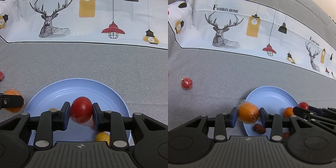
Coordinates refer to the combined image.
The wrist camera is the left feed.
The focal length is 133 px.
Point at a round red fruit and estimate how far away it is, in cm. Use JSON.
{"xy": [81, 110], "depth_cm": 13.1}
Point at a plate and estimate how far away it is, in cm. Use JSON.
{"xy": [79, 87], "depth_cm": 28.2}
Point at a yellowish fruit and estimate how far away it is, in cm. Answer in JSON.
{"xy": [102, 136], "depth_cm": 19.4}
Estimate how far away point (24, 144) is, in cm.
5.4
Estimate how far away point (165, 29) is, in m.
0.410
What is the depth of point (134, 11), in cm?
42.1
